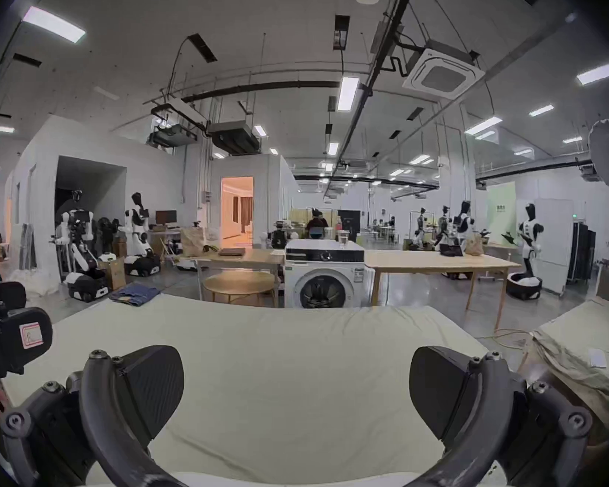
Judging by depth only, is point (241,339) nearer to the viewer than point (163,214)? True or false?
true
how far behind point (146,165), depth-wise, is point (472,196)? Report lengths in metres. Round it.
0.8 meters.
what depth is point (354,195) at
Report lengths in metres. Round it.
8.1 meters, roughly.
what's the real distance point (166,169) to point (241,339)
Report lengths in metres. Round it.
Around 6.1 meters, point to point.
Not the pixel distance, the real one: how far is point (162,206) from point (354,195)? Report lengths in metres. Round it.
About 6.8 meters apart.
